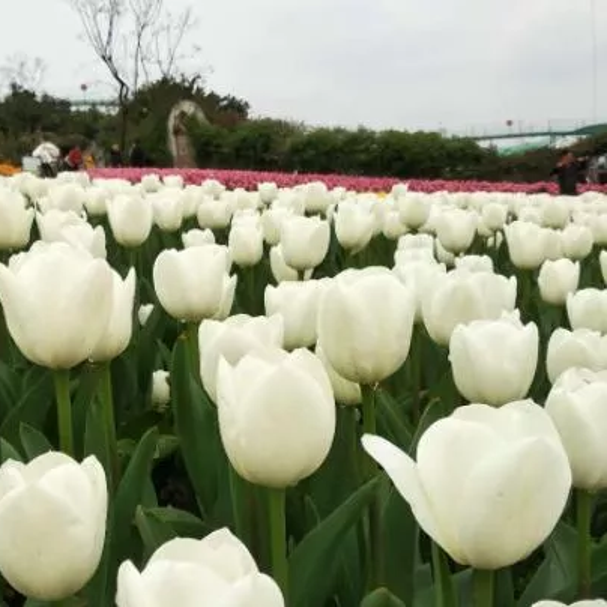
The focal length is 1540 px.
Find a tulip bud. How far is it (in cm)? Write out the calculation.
Pixel: (483, 481)
Endpoints: (364, 448), (568, 492)
Apparent size = √((568 - 364)² + (492 - 448)²) = 209 px
Actual size ≈ 9.8 cm
Distance from the camera = focal length × actual size / apparent size = 1540 × 9.8 / 209 = 72.2 cm
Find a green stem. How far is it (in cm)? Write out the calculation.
Pixel: (376, 498)
Endpoints: (367, 386), (377, 586)
Apparent size = √((377 - 367)² + (586 - 386)²) = 200 px
Actual size ≈ 9.8 cm
Distance from the camera = focal length × actual size / apparent size = 1540 × 9.8 / 200 = 75.5 cm
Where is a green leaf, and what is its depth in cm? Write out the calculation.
Pixel: (197, 433)
Endpoints: (178, 341), (211, 519)
Apparent size = √((211 - 178)² + (519 - 341)²) = 181 px
Actual size ≈ 9.2 cm
Distance from the camera = focal length × actual size / apparent size = 1540 × 9.2 / 181 = 78.3 cm
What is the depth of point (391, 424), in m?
0.785
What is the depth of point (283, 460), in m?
0.739
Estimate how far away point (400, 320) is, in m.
0.764
